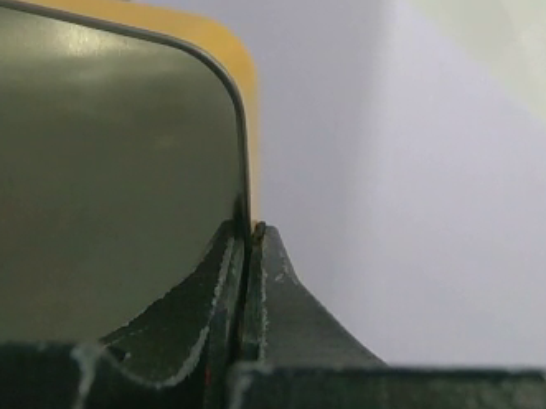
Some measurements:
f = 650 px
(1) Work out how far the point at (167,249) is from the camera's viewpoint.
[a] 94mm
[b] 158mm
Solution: [b] 158mm
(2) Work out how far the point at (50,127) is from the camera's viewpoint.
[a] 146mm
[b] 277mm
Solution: [a] 146mm
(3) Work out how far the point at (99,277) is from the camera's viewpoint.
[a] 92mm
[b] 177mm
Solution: [b] 177mm
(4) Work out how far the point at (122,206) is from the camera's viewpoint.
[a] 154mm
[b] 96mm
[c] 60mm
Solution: [a] 154mm
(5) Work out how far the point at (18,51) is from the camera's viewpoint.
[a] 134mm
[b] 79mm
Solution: [a] 134mm
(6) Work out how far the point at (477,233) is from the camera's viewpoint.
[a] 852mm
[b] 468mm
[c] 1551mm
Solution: [a] 852mm
